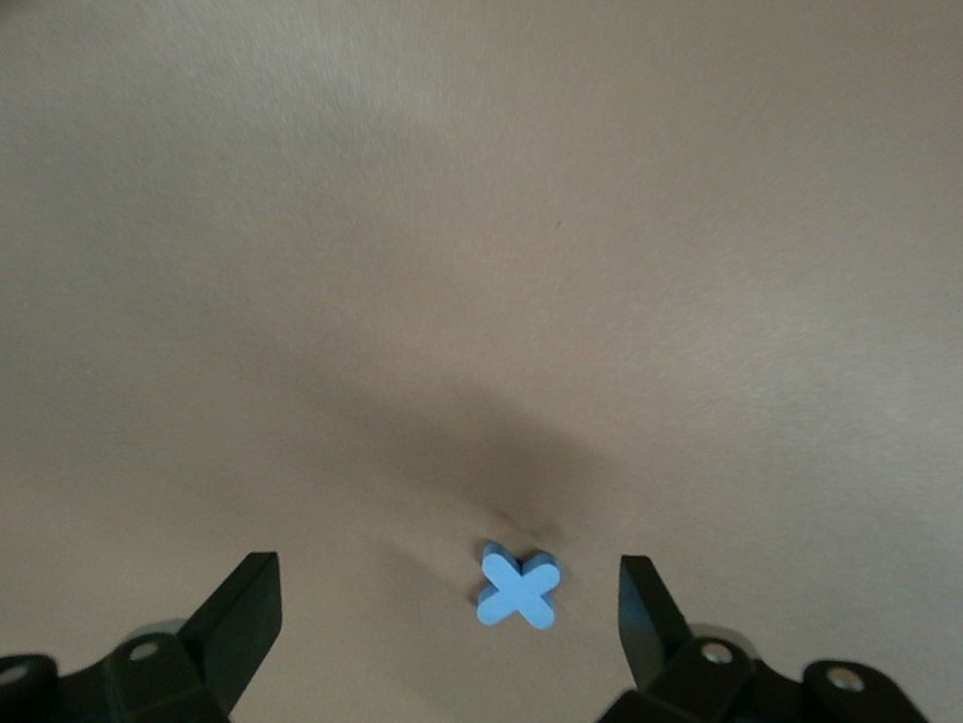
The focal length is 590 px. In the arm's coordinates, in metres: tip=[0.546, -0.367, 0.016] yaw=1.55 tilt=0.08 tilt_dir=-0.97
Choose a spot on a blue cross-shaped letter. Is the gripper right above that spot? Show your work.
Blue cross-shaped letter: pixel (519, 589)
Spot straight below the gripper: (458, 555)
Gap right in the picture ≈ 0.019 m
Gap up in the picture ≈ -0.008 m
Picture right, in the arm's axes = (cos(yaw), sin(yaw)) = (cos(1.55), sin(1.55)) = (0.021, 1.000)
Picture up, in the arm's axes = (-sin(yaw), cos(yaw)) = (-1.000, 0.021)
Move = gap right × picture right + gap up × picture up = 0.019 × (0.021, 1.000) + (-0.008) × (-1.000, 0.021) = (0.008, 0.019) m
New position = tip + move = (0.546, -0.367) + (0.008, 0.019) = (0.554, -0.348) m
Distance to move = √(0.008² + 0.019²) = 0.021 m
Lined up (within 0.02 m)? 0.021 ≥ 0.02, so no
